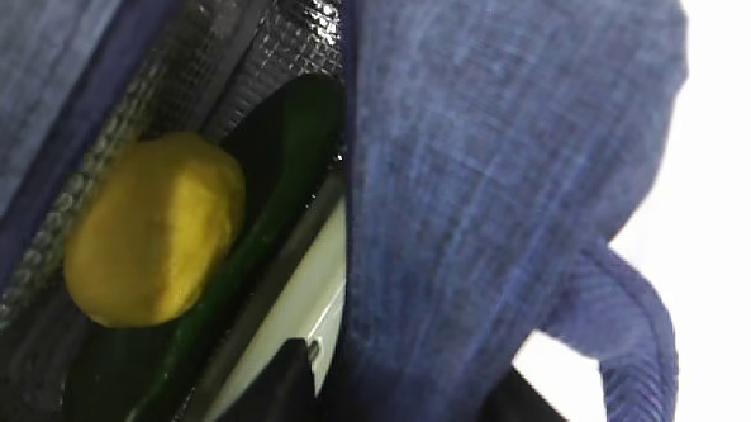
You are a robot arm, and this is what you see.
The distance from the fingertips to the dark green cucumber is 11.3cm.
